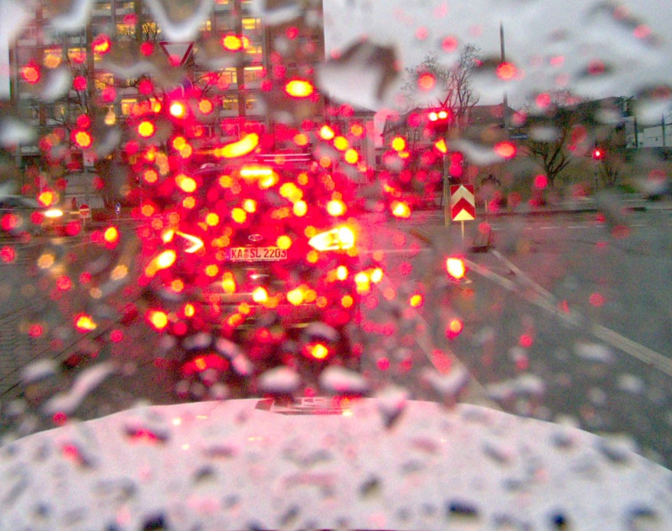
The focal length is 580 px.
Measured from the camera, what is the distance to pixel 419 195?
12730 mm

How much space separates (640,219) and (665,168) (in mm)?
44929

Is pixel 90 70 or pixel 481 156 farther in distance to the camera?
pixel 481 156

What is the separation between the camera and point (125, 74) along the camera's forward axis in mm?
11705

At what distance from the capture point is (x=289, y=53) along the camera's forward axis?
12404 millimetres

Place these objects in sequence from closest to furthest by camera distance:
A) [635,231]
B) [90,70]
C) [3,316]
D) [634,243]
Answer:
[3,316]
[90,70]
[634,243]
[635,231]

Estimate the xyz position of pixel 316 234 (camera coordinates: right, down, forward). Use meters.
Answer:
(-0.18, -0.27, 4.91)

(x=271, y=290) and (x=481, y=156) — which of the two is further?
(x=481, y=156)

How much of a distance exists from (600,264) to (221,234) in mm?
7560

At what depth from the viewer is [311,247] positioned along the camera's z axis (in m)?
4.87

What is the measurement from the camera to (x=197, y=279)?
4819 millimetres

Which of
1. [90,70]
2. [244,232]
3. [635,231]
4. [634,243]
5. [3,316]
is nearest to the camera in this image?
[244,232]

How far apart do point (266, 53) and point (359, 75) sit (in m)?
3.60

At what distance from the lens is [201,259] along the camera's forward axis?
473 centimetres

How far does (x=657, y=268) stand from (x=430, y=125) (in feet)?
16.8

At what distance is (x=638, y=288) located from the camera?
811 cm

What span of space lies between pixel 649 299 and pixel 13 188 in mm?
69416

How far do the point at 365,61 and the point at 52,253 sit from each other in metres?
19.8

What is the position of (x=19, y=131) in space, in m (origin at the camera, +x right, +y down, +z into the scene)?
(-42.97, -17.68, 73.37)

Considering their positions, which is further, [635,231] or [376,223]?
[635,231]

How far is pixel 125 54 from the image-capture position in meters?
11.6

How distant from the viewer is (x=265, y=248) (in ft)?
15.9

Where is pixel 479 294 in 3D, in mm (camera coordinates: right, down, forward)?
(2961, 546, 12661)
